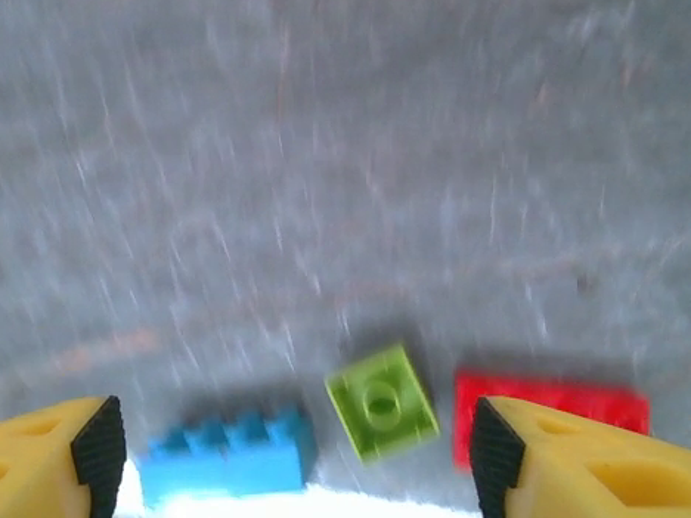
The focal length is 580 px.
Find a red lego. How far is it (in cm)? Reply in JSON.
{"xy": [616, 406], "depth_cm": 19.7}
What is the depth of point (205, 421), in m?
0.242
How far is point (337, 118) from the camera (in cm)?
24.4
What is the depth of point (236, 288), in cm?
24.7
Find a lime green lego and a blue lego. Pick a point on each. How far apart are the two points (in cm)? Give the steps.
Lime green lego: pixel (383, 406), depth ~ 21.2 cm
Blue lego: pixel (248, 455), depth ~ 20.8 cm
Gap in the image plane ~ 5.2 cm
Depth gap = 21.2 - 20.8 = 0.4 cm
Total distance = sqrt(gap in the image plane**2 + depth gap**2) = sqrt(5.2**2 + 0.4**2) = 5.2 cm
